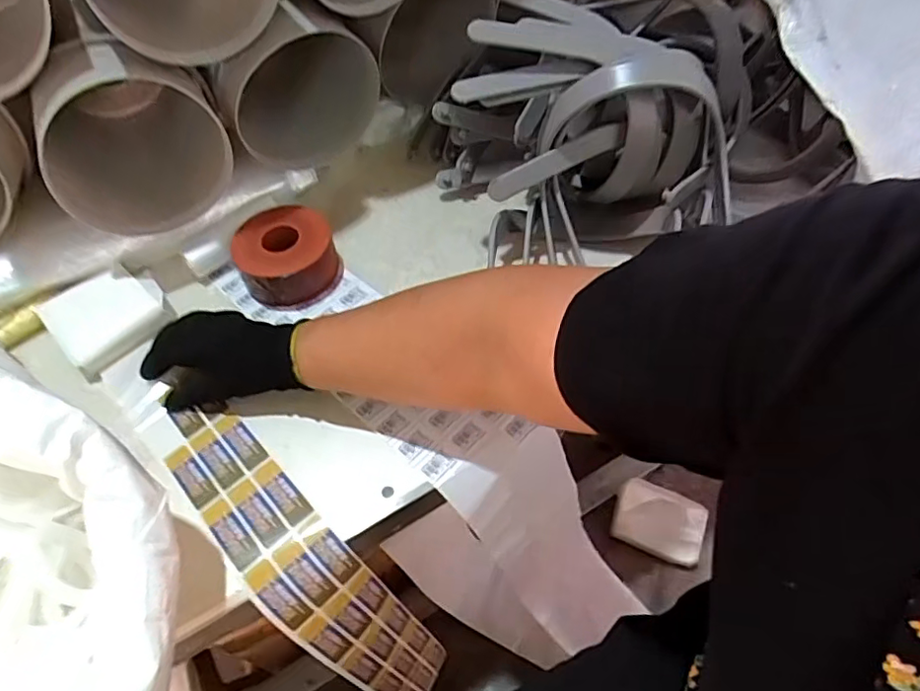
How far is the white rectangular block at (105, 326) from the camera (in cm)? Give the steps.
Edges: (61, 350), (155, 280)
True span ~ 11.4 cm
Span in the image = sqrt((155 - 61)**2 + (350 - 280)**2) = 117 px
Focal length ~ 580 px
Distance = focal length * true span / span in the image = 580 * 11.4 / 117 = 56.5 cm
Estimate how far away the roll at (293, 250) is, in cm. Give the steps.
Edges: (231, 258), (341, 258)
True span ~ 11.4 cm
Span in the image = 341 - 231 = 110 px
Distance = focal length * true span / span in the image = 580 * 11.4 / 110 = 60.1 cm
